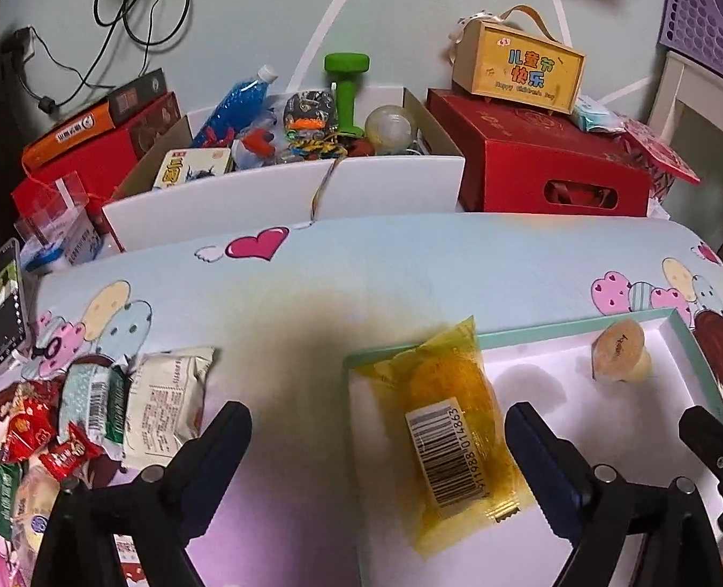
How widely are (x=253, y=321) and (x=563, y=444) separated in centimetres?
20.6

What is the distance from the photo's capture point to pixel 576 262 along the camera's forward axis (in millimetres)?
268

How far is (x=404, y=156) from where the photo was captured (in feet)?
1.005

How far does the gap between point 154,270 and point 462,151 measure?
0.390m

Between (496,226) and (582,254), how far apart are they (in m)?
0.095

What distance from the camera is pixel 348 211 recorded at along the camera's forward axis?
0.337 m

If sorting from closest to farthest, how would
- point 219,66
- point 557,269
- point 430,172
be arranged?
point 557,269 → point 430,172 → point 219,66

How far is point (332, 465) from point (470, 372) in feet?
0.298

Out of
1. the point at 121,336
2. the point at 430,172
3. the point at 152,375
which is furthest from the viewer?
the point at 430,172

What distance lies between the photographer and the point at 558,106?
0.436 meters

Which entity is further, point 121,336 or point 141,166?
point 141,166

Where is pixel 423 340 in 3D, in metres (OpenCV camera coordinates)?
(0.041, 0.031, 0.216)

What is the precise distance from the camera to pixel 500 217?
1.028 ft

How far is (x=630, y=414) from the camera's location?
16.6 centimetres

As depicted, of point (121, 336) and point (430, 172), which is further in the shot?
point (430, 172)

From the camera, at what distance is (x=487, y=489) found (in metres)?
0.114

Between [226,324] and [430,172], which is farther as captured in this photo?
[430,172]

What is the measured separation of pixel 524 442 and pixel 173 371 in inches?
7.77

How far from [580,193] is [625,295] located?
0.207 metres

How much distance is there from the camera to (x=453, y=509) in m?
0.115

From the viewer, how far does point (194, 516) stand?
0.201 feet

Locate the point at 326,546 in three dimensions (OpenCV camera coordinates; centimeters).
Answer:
(-2.0, 13.0, 13.3)

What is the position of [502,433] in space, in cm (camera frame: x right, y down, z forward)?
(6.3, 6.2, 12.8)
